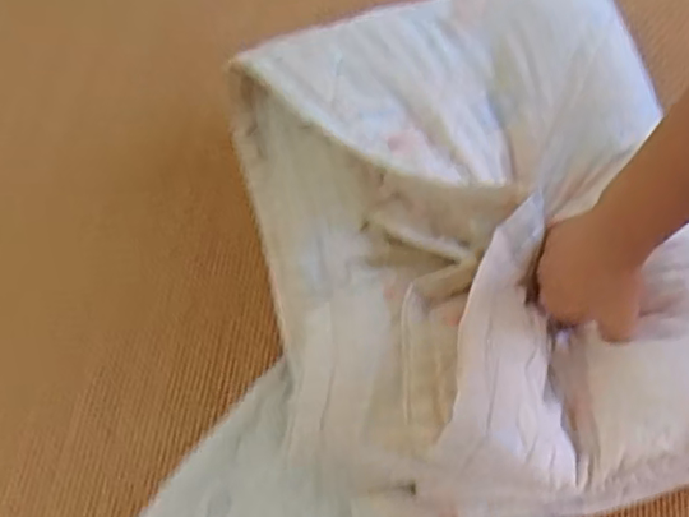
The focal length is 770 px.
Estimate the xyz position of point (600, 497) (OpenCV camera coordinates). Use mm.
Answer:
(181, 171, 517)

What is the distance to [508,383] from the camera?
0.478m

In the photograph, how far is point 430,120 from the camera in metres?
0.615

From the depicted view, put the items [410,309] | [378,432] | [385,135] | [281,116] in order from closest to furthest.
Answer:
[378,432]
[410,309]
[385,135]
[281,116]

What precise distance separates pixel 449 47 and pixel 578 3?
0.386ft

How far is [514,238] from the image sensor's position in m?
0.534

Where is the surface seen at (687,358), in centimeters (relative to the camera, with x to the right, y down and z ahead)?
(23.6, 6.8, 49.6)

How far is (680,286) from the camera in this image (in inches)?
21.24

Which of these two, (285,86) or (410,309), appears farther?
(285,86)

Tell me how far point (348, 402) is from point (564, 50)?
345 millimetres

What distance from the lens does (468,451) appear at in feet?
1.492

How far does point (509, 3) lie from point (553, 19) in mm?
40

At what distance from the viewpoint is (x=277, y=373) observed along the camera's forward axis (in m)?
0.619

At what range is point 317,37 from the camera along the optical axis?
64.6 cm

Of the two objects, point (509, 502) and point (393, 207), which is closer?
point (509, 502)

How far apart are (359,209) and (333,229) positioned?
25mm

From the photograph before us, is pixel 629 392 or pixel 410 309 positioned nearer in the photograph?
pixel 629 392

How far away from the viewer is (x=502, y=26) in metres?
0.649

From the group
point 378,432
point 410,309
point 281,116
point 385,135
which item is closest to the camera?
point 378,432

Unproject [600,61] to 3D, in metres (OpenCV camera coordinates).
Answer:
(0.210, -0.163, 0.620)

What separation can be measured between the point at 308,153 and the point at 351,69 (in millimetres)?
81

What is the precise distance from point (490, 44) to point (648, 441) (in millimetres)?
351

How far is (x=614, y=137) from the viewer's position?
0.590 metres
